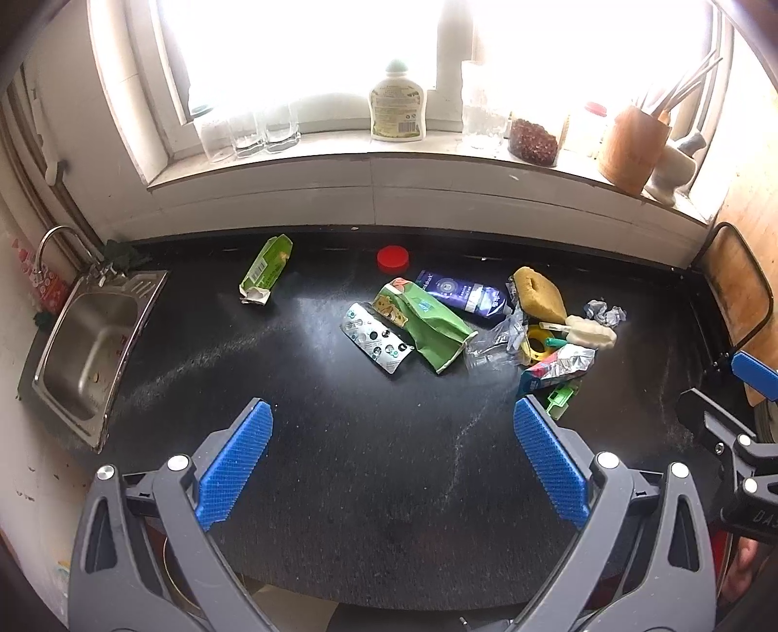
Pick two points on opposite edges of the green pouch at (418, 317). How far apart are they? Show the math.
Actual size ≈ 12.2 cm
Edges: (384, 286), (458, 355)
Apparent size = √((458 - 384)² + (355 - 286)²) = 101 px
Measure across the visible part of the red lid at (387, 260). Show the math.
Actual size ≈ 5.0 cm
Edges: (376, 260), (409, 260)
Apparent size = 409 - 376 = 33 px
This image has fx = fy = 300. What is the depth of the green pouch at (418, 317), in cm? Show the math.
Distance from the camera = focal length · actual size / apparent size = 300 · 12.2 / 101 = 36.2 cm
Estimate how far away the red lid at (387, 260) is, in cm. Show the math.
Distance from the camera = focal length · actual size / apparent size = 300 · 5.0 / 33 = 45.5 cm
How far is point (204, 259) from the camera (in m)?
0.50
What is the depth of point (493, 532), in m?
0.25
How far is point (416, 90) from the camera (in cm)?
30.0
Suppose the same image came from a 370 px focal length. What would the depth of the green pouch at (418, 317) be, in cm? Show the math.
Distance from the camera = focal length · actual size / apparent size = 370 · 12.2 / 101 = 44.7 cm
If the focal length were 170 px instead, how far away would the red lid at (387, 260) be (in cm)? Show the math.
Distance from the camera = focal length · actual size / apparent size = 170 · 5.0 / 33 = 25.8 cm
